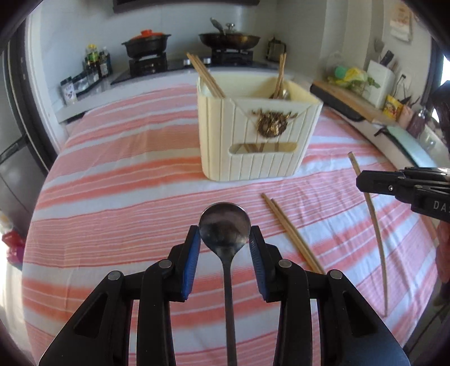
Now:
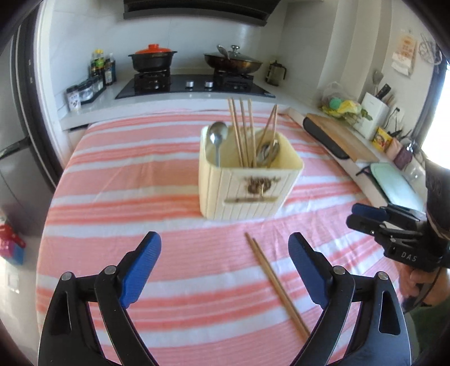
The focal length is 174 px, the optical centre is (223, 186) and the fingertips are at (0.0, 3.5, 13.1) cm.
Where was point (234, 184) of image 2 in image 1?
[240, 121]
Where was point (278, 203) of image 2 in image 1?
[297, 154]
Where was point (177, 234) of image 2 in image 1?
[173, 200]
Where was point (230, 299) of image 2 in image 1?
[248, 283]
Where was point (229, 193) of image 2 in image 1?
[235, 136]
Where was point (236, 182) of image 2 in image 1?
[243, 117]
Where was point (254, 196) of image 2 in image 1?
[268, 140]
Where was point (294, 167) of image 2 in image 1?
[311, 102]
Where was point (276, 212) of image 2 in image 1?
[295, 169]
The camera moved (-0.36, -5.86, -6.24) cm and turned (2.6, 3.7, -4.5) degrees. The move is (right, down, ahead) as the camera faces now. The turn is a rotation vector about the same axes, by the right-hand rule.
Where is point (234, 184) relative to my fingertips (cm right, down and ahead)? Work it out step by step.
Same point in image 1: (240, 121)
Lens distortion: small
With the camera's turn undone = (240, 121) rotated by (-2.6, -3.7, 4.5) degrees = (233, 131)
Parallax in y = 131 - 184 = -53 px
Pixels from centre = 131 - 186 = -55 px
Depth = (focal length * move down - pixels from centre * move ahead) / parallax = (174 * (-5.86) - (-55) * (-6.24)) / (-53) = (-1019.64 - 343.2) / (-53) = -1362.84 / (-53) = 25.7 cm
Right of the camera = (x - centre x) * depth / focal length = (234 - 223) * 25.7 / 174 = 1.6 cm
Down from the camera = (y - centre y) * depth / focal length = (184 - 186) * 25.7 / 174 = -0.3 cm
Offset = (right, down, depth) - fingertips = (1.6, -0.3, 25.7) - (0.0, 3.5, 13.1) = (1.6, -3.8, 12.6) cm
If I closed now, would that point be between the fingertips? no
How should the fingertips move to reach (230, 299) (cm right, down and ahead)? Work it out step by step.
Same point in image 1: (248, 283)
Lens distortion: too large to triangulate
Estimated depth ≈ 21.9 cm
Right of the camera ≈ 1.1 cm
Down from the camera ≈ 16.7 cm
Offset = (right, down, depth) - fingertips = (1.1, 16.7, 21.9) - (0.0, 3.5, 13.1) = (1.1, 13.2, 8.8) cm
If I closed now, would that point be between the fingertips? no
